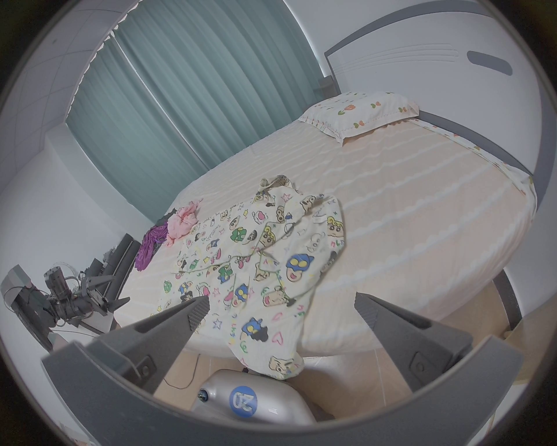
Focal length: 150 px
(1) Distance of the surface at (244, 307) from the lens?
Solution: About 26.3 cm from the camera.
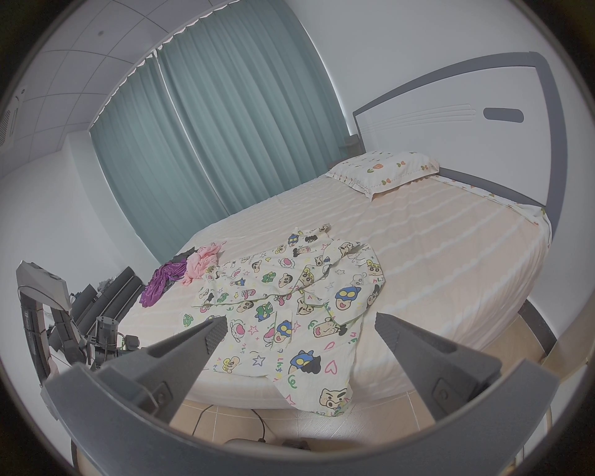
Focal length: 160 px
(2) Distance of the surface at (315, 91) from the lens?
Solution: About 130.1 cm from the camera.
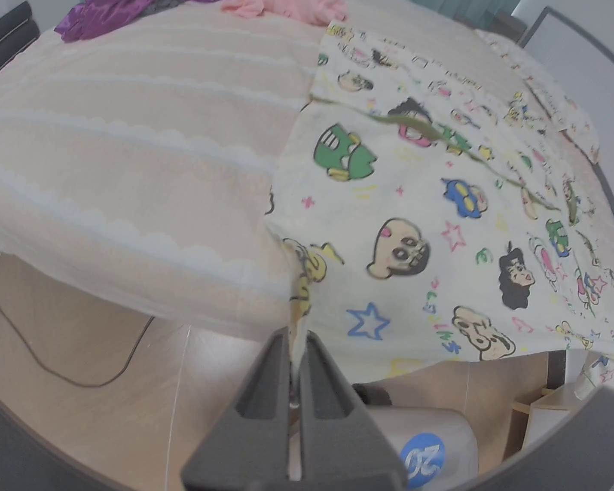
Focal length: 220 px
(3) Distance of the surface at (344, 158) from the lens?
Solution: About 15.6 cm from the camera.
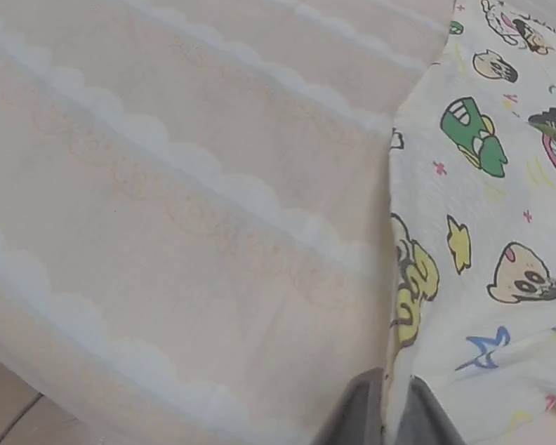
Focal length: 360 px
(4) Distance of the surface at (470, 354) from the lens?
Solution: About 11.2 cm from the camera.
